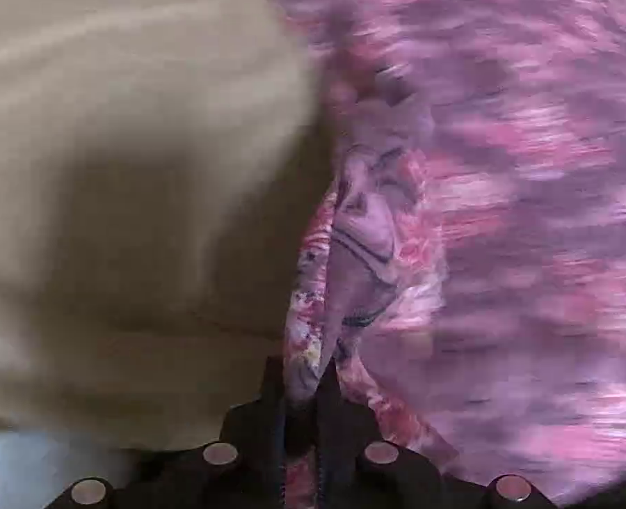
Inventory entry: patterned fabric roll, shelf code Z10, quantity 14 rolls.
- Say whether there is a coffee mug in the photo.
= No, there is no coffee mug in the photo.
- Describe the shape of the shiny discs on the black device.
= They are round.
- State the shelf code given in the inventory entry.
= The shelf code is Z10.
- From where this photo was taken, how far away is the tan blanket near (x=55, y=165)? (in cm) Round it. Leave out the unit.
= 17
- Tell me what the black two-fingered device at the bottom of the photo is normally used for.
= It is used for gripping and holding things.
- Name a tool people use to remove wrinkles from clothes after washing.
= An iron
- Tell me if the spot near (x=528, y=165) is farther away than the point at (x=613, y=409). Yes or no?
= Yes
